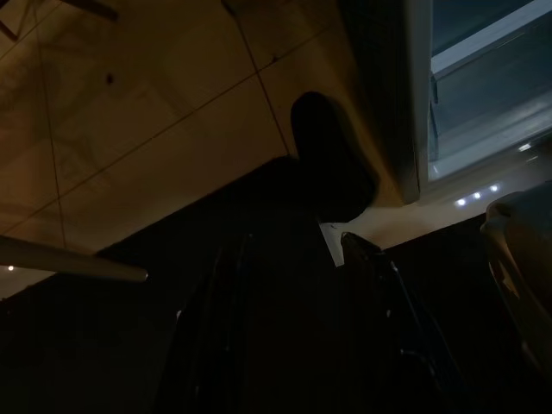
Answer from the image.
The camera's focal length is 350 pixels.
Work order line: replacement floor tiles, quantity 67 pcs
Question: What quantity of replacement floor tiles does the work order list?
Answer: 67 pcs

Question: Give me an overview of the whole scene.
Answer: The scene is very dim, with a yellowish-brown tiled floor at the upper left and deep shadow across the bottom. A dark rounded shape stands out near the centre, and a pale-framed bluish panel is at the upper right. Small bright spots of light shine near the right side, and a pole-like object reaches in from the left.

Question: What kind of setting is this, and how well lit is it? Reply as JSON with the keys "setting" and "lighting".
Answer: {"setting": "indoors", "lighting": "dim"}

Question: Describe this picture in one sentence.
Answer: A dark view looking down at a tiled floor, with a black rounded shape near the middle and a bluish glass-like panel at the upper right.

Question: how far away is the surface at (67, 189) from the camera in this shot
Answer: 90.4cm

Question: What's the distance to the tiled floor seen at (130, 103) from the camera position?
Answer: 85.7cm

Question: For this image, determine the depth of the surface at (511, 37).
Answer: 22.2cm

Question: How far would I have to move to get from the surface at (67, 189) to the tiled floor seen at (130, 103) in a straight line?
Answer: 28.1cm

